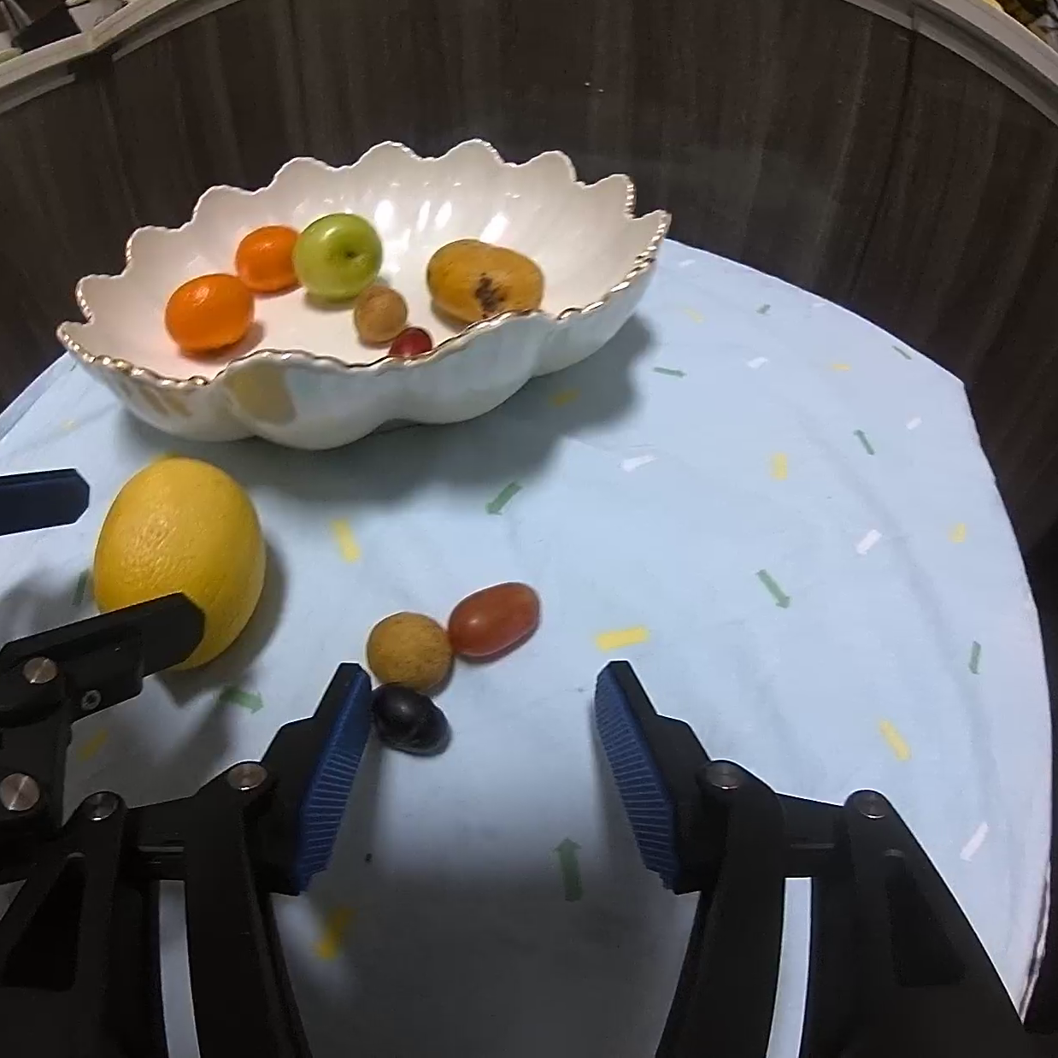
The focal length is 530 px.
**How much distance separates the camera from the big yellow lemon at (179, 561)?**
11.6 cm

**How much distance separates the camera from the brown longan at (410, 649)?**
13.1 cm

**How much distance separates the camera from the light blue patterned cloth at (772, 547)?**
16.4 cm

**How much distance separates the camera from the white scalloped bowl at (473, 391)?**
15.3 cm

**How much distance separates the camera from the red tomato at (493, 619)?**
13.8 cm

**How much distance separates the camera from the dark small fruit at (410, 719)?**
12.1 cm

